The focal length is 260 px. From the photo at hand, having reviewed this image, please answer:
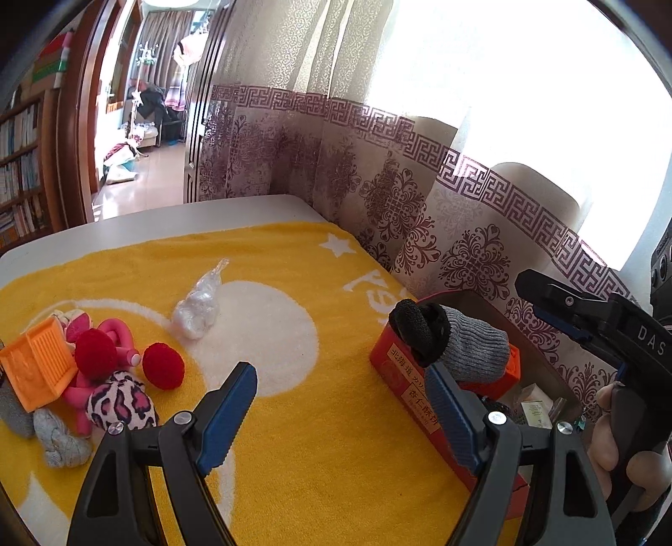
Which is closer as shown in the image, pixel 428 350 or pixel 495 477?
pixel 495 477

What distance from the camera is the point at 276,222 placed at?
16.65 inches

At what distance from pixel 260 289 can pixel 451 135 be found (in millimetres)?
368

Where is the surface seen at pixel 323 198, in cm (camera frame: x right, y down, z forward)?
(-3.2, -19.2, 48.2)

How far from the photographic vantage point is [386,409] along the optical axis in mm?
222

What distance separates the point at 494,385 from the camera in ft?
0.759

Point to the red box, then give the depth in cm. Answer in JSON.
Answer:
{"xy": [413, 378], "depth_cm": 21.2}

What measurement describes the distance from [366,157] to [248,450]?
451 millimetres

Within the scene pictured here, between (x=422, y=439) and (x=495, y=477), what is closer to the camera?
(x=495, y=477)

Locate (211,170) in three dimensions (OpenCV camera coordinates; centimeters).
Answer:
(-41.2, -40.3, 68.6)

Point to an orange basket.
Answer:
(37,365)

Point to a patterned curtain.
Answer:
[420, 202]

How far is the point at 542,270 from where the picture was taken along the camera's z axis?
253mm

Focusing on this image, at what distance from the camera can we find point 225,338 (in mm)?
238

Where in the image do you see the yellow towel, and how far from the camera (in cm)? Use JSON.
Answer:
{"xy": [294, 440], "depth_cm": 18.0}

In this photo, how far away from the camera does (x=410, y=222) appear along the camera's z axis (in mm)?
445

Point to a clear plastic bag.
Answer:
[197,311]

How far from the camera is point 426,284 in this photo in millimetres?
378

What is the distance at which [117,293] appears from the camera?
0.750 feet

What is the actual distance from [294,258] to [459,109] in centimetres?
35.3

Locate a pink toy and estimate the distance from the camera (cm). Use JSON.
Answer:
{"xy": [126, 361], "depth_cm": 14.9}

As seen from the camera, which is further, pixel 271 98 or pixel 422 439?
pixel 271 98

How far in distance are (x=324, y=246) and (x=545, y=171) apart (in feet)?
1.192
